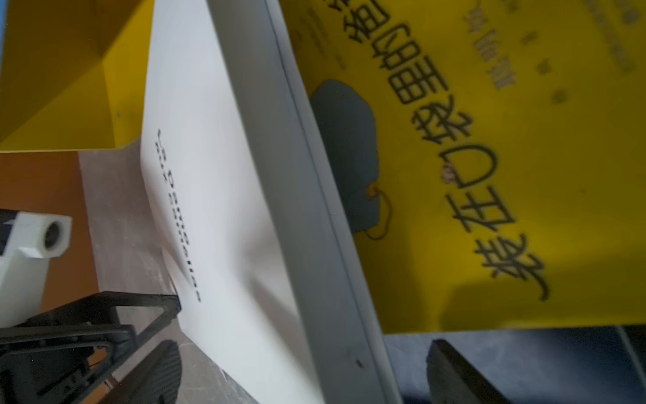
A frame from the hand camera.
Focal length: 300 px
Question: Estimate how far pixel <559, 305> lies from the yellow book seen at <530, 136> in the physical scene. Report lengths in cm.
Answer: approx. 4.3 centimetres

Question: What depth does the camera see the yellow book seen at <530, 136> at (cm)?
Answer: approx. 8.5 centimetres

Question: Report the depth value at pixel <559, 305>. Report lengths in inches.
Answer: approx. 3.3 inches

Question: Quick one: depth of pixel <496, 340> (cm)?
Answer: approx. 10.7 centimetres

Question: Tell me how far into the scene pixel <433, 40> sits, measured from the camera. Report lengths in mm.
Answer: approx. 98 millimetres

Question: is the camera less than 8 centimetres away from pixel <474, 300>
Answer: nope

